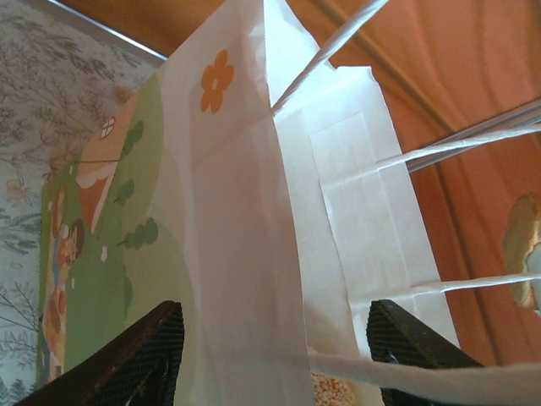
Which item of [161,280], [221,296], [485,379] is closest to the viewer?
[485,379]

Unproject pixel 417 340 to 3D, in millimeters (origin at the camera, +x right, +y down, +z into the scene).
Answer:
(30, 28, 66)

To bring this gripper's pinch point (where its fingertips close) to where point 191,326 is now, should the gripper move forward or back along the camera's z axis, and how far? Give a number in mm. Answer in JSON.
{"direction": "forward", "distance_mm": 27}

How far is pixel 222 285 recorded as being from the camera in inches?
4.38

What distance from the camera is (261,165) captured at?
104 millimetres

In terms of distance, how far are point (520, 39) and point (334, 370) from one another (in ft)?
2.134

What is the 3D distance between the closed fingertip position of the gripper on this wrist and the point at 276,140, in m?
0.052

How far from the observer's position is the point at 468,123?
727 mm

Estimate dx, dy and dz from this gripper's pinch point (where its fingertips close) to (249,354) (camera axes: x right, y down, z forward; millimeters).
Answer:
(-8, 13, 2)

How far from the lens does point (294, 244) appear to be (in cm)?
9.2

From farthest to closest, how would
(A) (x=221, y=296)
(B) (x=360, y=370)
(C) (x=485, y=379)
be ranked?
1. (A) (x=221, y=296)
2. (B) (x=360, y=370)
3. (C) (x=485, y=379)

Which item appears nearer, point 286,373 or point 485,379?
point 485,379

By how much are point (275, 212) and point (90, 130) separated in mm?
316

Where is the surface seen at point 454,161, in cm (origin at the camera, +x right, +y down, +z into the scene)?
(43.5, -9.5, 77.8)

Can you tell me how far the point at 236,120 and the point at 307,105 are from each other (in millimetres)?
102

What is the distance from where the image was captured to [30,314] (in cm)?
25.6

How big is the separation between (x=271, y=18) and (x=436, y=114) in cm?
67.4

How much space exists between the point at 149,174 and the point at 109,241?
0.049 meters

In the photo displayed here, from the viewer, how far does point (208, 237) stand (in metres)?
0.121

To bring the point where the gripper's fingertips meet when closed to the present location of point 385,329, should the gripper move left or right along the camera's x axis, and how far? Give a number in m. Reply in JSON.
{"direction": "right", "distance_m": 0.027}

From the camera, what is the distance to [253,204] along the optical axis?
0.105m

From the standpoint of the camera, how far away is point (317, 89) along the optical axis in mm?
195

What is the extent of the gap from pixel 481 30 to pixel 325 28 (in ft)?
0.799

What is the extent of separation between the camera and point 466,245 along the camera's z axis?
723 millimetres

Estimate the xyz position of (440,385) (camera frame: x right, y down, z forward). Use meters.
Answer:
(0.029, 0.032, 0.057)

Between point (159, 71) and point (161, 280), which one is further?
point (159, 71)
